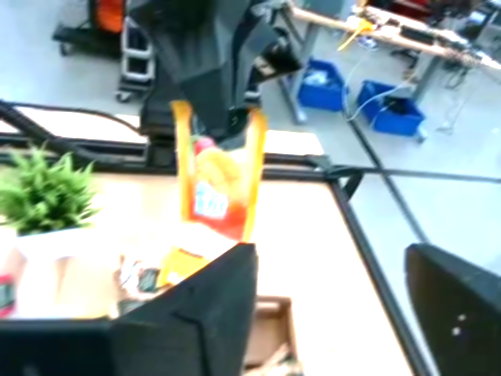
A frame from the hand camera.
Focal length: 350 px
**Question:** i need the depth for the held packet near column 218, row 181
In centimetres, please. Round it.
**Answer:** 20 cm

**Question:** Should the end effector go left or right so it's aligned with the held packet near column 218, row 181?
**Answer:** Left

